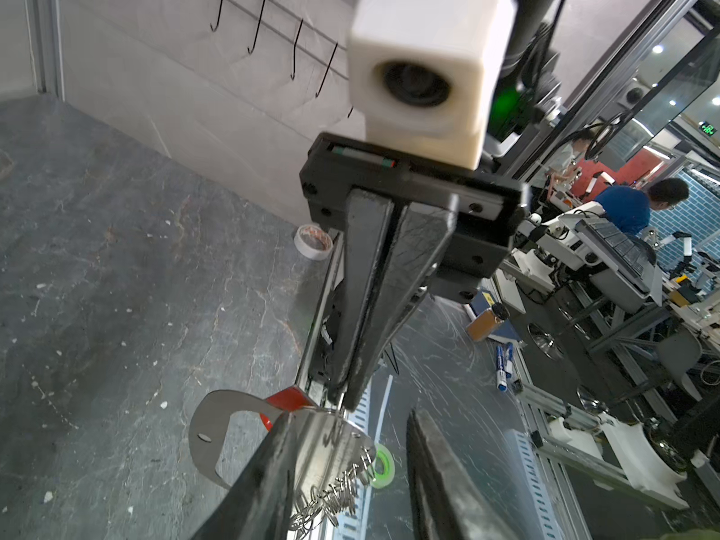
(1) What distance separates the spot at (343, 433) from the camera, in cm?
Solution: 9.7 centimetres
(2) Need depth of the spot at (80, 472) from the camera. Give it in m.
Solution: 0.307 metres
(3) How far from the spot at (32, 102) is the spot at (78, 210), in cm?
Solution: 32.2 centimetres
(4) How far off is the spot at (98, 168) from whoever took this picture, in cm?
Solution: 56.3 centimetres
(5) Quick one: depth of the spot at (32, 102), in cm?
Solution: 58.7 centimetres
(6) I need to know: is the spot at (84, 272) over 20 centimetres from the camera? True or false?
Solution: true
